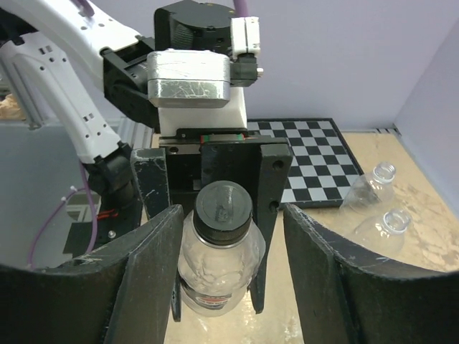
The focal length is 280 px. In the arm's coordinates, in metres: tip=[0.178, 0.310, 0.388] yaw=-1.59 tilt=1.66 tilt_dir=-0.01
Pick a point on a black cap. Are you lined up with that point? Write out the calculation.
Black cap: pixel (222, 218)
Going straight down, the gripper lands at: (232, 210)
Error right in the picture ≈ -0.005 m
Error up in the picture ≈ -0.011 m
Picture right, in the arm's axes = (cos(yaw), sin(yaw)) = (cos(-1.59), sin(-1.59)) = (-0.019, -1.000)
Picture up, in the arm's axes = (-sin(yaw), cos(yaw)) = (1.000, -0.019)
Move = error right × picture right + error up × picture up = -0.005 × (-0.019, -1.000) + (-0.011) × (1.000, -0.019) = (-0.011, 0.005) m
New position = tip + move = (0.178, 0.310) + (-0.011, 0.005) = (0.167, 0.315) m
Distance to move = √((-0.011)² + 0.005²) = 0.012 m
Lined up (within 0.02 m)? 0.012 < 0.02, so yes
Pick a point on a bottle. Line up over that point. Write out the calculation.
Bottle: pixel (380, 233)
Going straight down, the gripper lands at: (232, 210)
Error right in the picture ≈ 0.217 m
Error up in the picture ≈ 0.123 m (measured parallel to the ground, though from here the point appears below the landing spot)
Picture right, in the arm's axes = (cos(yaw), sin(yaw)) = (cos(-1.59), sin(-1.59)) = (-0.019, -1.000)
Picture up, in the arm's axes = (-sin(yaw), cos(yaw)) = (1.000, -0.019)
Move = error right × picture right + error up × picture up = 0.217 × (-0.019, -1.000) + 0.123 × (1.000, -0.019) = (0.119, -0.219) m
New position = tip + move = (0.178, 0.310) + (0.119, -0.219) = (0.297, 0.091) m
Distance to move = √(0.119² + (-0.219)²) = 0.249 m
Lined up before the move (within 0.02 m)? 0.249 ≥ 0.02, so no
